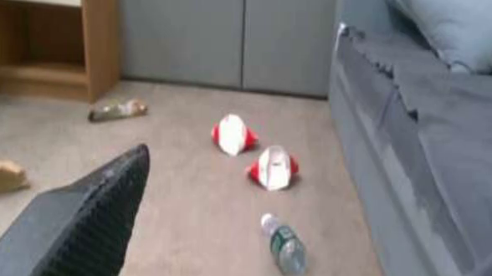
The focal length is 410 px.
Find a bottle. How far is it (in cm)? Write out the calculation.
Location: (287, 247)
Opposite edges: (274, 216), (298, 275)
Span in pixels = √((298 - 274)² + (275 - 216)²) = 64 px
Actual span ≈ 13.9 cm
Depth = focal length × actual span / span in pixels = 410 × 13.9 / 64 = 89.0 cm
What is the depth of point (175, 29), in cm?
176.2
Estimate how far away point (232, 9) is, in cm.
174.4
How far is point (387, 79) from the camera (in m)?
0.881
